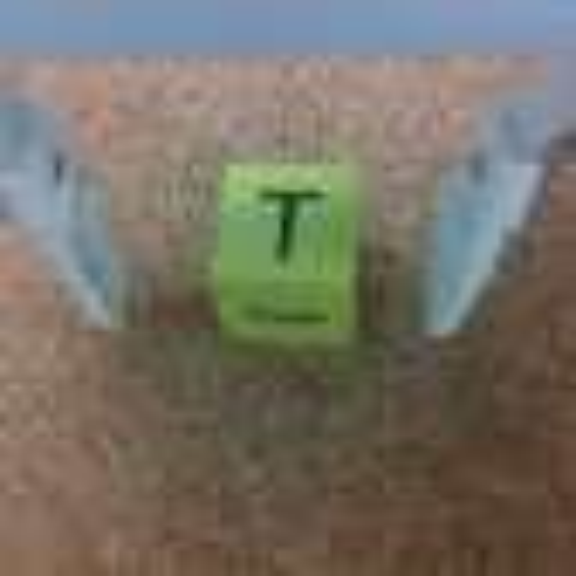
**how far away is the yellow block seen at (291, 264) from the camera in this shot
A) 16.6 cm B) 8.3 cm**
A

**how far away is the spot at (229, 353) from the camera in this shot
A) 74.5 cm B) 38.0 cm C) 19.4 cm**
C

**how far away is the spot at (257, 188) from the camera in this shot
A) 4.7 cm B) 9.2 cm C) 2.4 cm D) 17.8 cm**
D

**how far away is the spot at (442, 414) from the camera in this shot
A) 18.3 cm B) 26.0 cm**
A

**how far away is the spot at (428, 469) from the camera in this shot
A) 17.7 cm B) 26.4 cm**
A

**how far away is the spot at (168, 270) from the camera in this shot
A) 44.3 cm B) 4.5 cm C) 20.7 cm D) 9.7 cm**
C

